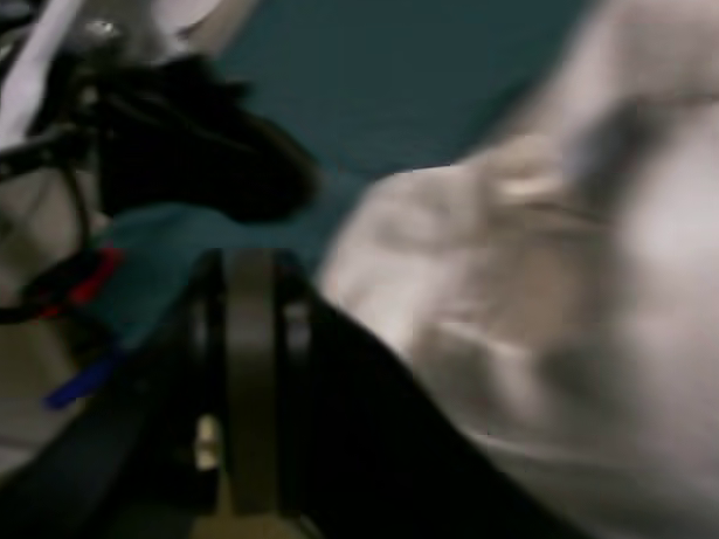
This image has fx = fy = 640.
Query: what depth is the spot at (461, 207) at
Measure in centimetres.
Result: roughly 29.5 cm
Query: How far would I have to move to get from the spot at (324, 143) to the spot at (461, 207) in a straight line (centimetres)?
Result: roughly 13.0 cm
Query: Is the spot at (324, 143) nearer to the camera than the spot at (428, 230), or the other way round?
Result: the spot at (428, 230)
Query: Depth of the spot at (253, 410) from the viewer (centimetres)?
Result: roughly 9.0 cm
Query: Report the point-to-point distance between the spot at (253, 410) and the spot at (428, 230). Measure in centimetres.
Result: roughly 21.6 cm
